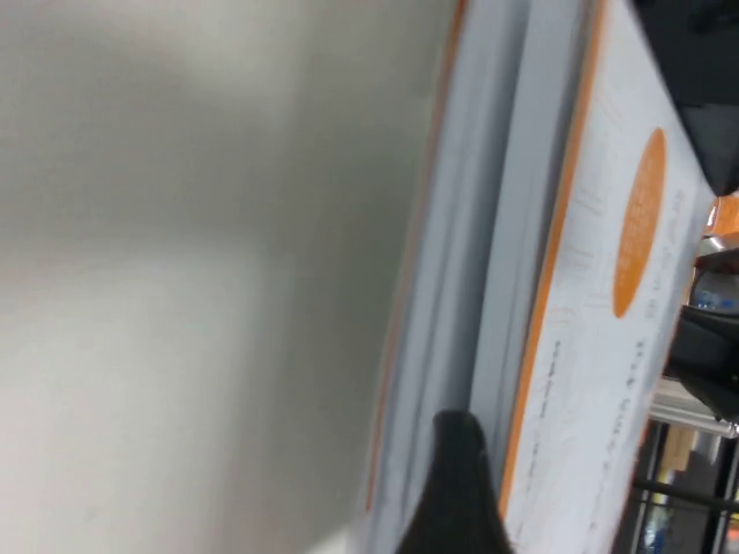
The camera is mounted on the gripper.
As seen in the photo, which lies farther from the camera: the spot at 732,91 or the spot at 81,16? Use a full sentence.
Answer: From the camera's viewpoint, the farther of the spot at 732,91 and the spot at 81,16 is the spot at 732,91.
Along the viewing direction, how far away is the spot at 344,129 in centimetres? Use a full sentence.
Answer: Seen from the camera, the spot at 344,129 lies at a depth of 17.1 centimeters.
What's the spatial distance between the spot at 713,395 and the spot at 341,473 in centimetres? Use a full sentence.
Answer: Measured in 3D, the distance from the spot at 713,395 to the spot at 341,473 is 23.3 centimeters.
How far is the spot at 713,395 from where the picture was taken in centimetres? Use a full sentence.
Answer: In this image, the depth of the spot at 713,395 is roughly 35.3 centimeters.
Pick the farther one: the spot at 341,473 or the spot at 483,493. Use a full sentence.
Answer: Comparing how far the spot at 341,473 and the spot at 483,493 are from the camera, the farther is the spot at 341,473.
Estimate how far from the lens the spot at 375,343 is. (in centimetres) Tell me briefly.
Answer: The spot at 375,343 is at a depth of 21.1 centimeters.
